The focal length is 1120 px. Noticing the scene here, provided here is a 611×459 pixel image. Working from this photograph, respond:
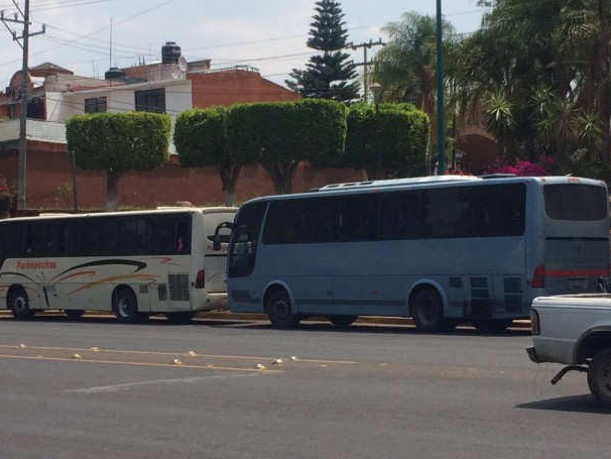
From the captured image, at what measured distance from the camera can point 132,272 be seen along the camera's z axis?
98.6ft

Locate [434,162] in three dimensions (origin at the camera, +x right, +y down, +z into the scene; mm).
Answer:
(7647, -3957, 66677)

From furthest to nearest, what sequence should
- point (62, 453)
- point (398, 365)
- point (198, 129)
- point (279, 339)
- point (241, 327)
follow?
point (198, 129) > point (241, 327) > point (279, 339) > point (398, 365) > point (62, 453)

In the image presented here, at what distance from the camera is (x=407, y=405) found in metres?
12.3

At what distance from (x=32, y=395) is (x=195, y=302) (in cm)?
1496

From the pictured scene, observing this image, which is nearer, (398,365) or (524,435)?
(524,435)

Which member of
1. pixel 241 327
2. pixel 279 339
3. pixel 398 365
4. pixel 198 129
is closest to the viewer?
pixel 398 365

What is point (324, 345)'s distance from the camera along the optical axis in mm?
20759

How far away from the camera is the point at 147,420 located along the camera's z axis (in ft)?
38.0

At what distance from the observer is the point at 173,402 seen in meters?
12.9

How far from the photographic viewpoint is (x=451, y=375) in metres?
15.0

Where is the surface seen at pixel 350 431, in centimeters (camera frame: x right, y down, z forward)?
(43, 192, 1062)

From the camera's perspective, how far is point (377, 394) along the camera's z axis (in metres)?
13.2

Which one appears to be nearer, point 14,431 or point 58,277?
point 14,431

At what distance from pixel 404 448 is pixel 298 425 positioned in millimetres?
1684

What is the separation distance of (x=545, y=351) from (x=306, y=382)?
3.69 metres

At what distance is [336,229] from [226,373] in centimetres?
1029

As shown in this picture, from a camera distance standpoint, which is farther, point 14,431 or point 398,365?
point 398,365

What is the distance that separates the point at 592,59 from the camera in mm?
42606

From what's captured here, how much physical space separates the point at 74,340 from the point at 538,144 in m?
28.1

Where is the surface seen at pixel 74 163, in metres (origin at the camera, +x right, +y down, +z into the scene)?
(-9.85, -2.79, 47.33)

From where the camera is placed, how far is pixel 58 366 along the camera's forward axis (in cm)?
1729

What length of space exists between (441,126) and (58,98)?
50270 millimetres
